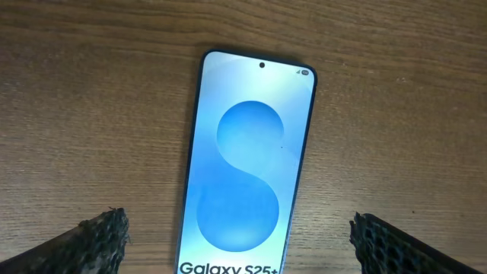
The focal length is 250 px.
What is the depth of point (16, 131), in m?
0.146
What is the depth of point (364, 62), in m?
0.176
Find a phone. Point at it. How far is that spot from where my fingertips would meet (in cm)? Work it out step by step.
Where the fingertips would meet: at (241, 224), depth ≈ 9.5 cm
Phone: at (256, 88), depth ≈ 15.8 cm
Forward = object depth - fingertip depth = 15.8 - 9.5 = 6.3 cm
Right of the fingertips ≈ 0.9 cm
Down from the fingertips ≈ -6.5 cm
Distance = √(forward² + right² + down²) = √(6.3² + 0.9² + (-6.5)²) = 9.1 cm
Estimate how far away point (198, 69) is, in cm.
15.8
